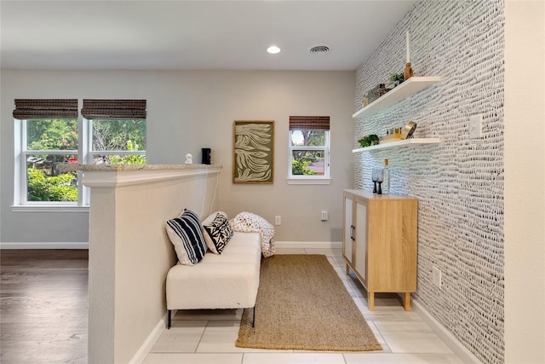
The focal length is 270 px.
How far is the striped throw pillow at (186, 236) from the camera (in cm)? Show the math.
Endpoints: (178, 214), (199, 262)
True span ≈ 37.0 cm
Apparent span = √((199 − 178)² + (262 − 214)²) = 52 px
Depth = focal length × true span ÷ apparent span = 270 × 37.0 ÷ 52 = 192.1 cm
